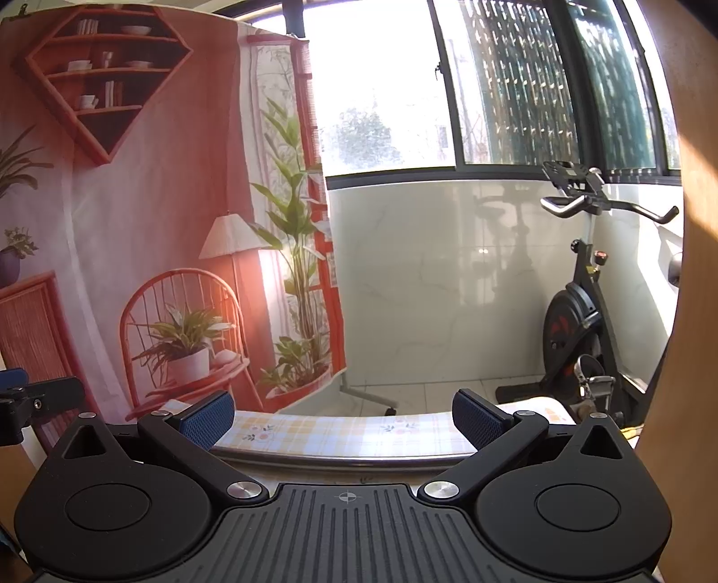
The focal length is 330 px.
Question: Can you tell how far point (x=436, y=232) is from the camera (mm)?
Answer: 1432 millimeters

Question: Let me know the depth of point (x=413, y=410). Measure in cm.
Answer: 146 centimeters

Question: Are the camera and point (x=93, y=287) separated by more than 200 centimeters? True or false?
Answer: False

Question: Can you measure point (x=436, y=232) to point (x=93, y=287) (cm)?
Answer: 133 centimeters

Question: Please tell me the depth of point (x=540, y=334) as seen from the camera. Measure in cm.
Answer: 148 centimeters

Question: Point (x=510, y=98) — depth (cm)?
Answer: 132 centimeters

